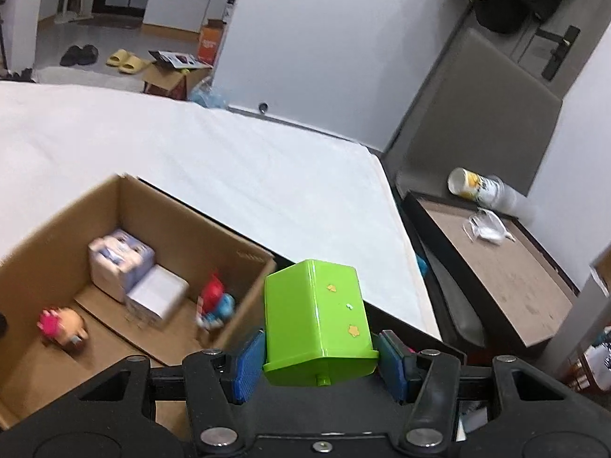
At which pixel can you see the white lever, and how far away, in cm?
This image doesn't seem to have a white lever in it.
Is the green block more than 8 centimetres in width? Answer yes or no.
no
